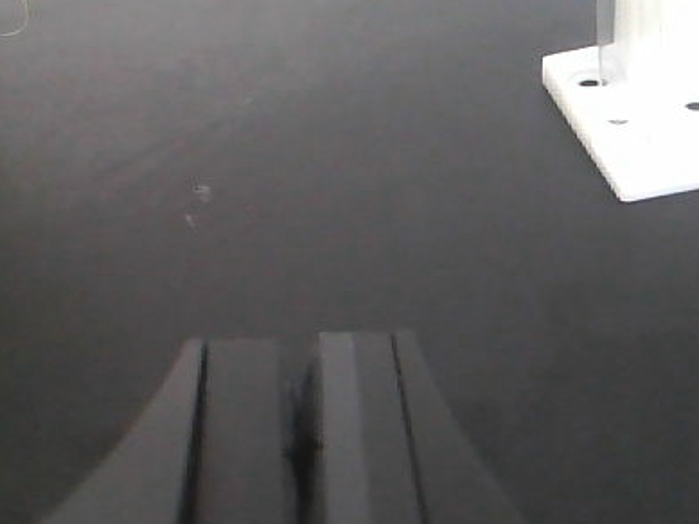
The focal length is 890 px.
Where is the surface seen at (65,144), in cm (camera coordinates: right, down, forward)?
(-14.8, -6.1, 45.3)

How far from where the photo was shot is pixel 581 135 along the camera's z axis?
1.257 ft

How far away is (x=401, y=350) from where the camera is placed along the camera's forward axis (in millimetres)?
109

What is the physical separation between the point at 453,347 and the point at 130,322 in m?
0.126

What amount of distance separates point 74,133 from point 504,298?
10.14 inches

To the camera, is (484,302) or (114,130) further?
(114,130)

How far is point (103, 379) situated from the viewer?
0.325 meters

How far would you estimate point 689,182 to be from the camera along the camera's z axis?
13.71 inches

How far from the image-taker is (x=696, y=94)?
1.196 ft

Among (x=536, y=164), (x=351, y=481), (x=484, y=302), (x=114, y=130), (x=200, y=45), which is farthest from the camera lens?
(x=200, y=45)

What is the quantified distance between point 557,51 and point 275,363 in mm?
371

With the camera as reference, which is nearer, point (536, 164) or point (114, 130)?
point (536, 164)

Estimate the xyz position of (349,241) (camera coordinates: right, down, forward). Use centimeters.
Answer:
(0.0, -0.8, 35.9)

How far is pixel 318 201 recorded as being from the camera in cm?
38.2

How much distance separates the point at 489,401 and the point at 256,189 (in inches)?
6.14

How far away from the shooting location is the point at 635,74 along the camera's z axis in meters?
0.373

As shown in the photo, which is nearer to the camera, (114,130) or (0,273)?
(0,273)

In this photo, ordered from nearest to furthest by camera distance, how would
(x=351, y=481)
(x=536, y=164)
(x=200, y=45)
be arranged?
(x=351, y=481) → (x=536, y=164) → (x=200, y=45)

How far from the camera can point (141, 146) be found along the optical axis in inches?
17.36

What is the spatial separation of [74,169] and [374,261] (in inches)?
6.91

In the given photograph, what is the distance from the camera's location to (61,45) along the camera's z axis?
54.6cm

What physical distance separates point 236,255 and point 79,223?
8.6 cm

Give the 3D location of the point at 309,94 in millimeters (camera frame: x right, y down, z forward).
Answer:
(-20, -86, 450)
